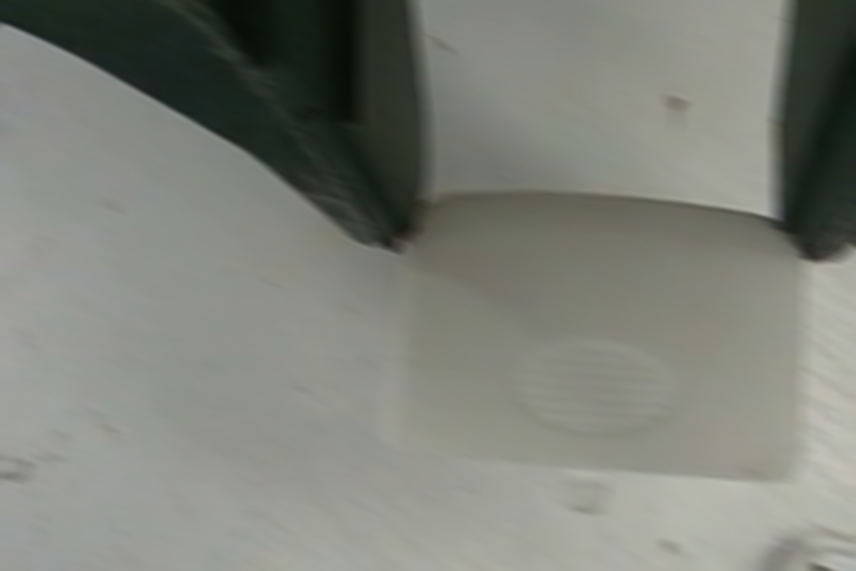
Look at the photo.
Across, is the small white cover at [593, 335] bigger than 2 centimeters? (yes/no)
Yes.
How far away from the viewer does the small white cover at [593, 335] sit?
13.8 centimeters.
